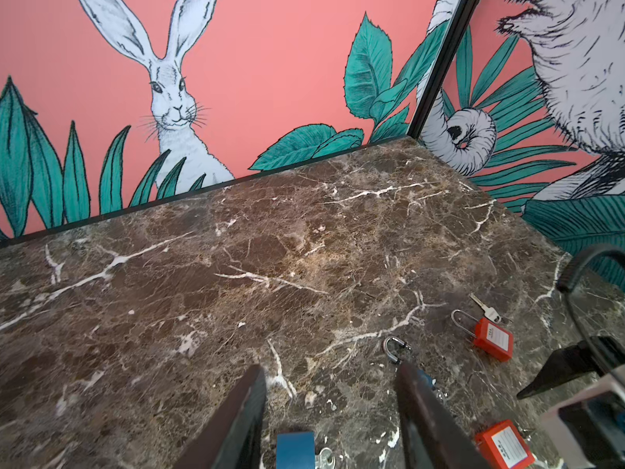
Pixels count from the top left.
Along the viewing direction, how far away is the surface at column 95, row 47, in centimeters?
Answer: Maybe 33.5 cm.
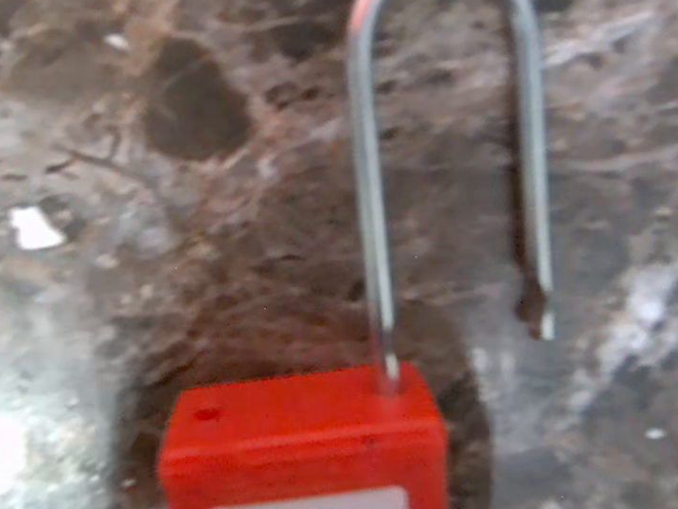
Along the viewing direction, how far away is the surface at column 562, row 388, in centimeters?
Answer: Maybe 11.1 cm.
